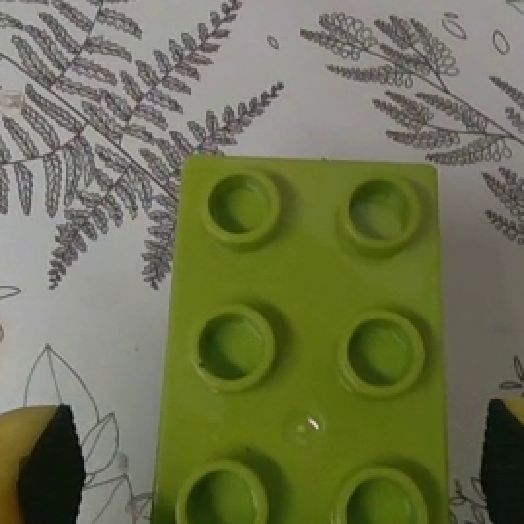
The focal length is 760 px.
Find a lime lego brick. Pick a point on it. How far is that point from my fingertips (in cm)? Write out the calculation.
Where the fingertips would meet: pixel (284, 439), depth ≈ 9.3 cm
Lime lego brick: pixel (300, 450), depth ≈ 8.1 cm
Forward = object depth - fingertip depth = 8.1 - 9.3 = -1.2 cm
Right of the fingertips ≈ 0.2 cm
Down from the fingertips ≈ -0.4 cm
Total distance = √(forward² + right² + down²) = √((-1.2)² + 0.2² + (-0.4)²) = 1.3 cm
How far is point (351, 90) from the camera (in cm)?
16.0
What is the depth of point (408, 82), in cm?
16.1
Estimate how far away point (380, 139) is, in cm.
15.6
